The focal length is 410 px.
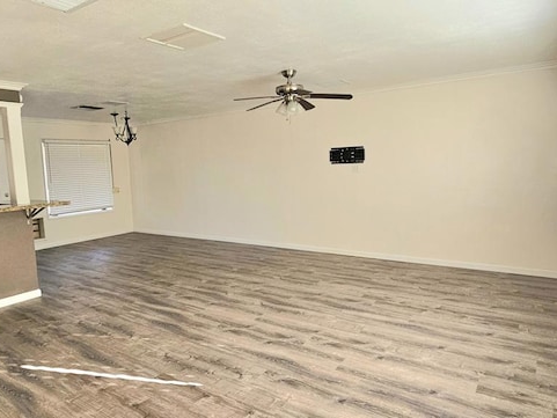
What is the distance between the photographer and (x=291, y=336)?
11.3ft

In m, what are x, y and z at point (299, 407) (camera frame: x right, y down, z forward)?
(0.12, 1.19, 2.45)

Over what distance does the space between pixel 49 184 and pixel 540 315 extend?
25.2 feet

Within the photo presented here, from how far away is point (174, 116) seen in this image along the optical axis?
7.74 m

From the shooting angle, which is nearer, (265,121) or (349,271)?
(349,271)

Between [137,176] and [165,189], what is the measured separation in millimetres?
918

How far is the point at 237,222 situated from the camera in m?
7.61

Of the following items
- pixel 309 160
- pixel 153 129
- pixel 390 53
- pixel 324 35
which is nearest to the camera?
pixel 324 35

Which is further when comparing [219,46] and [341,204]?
[341,204]

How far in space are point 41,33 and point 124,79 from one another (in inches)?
63.7

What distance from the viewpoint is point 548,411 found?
243 cm

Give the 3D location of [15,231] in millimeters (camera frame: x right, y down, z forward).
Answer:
(-3005, 252, 4403)

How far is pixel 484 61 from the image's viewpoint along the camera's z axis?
4.55 metres

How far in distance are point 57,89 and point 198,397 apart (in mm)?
4100

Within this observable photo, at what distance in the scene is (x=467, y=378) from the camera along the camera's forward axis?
2.78 m

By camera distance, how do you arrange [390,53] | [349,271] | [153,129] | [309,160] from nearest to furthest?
[390,53] < [349,271] < [309,160] < [153,129]

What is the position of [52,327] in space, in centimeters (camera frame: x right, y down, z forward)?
(-213, 111, 366)

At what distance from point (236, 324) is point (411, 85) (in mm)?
3933

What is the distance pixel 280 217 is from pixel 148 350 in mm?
4128

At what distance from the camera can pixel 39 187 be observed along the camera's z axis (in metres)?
7.21

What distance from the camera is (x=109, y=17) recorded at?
8.61ft

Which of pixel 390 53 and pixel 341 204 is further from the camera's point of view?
pixel 341 204

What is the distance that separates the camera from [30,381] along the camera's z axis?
2700 millimetres
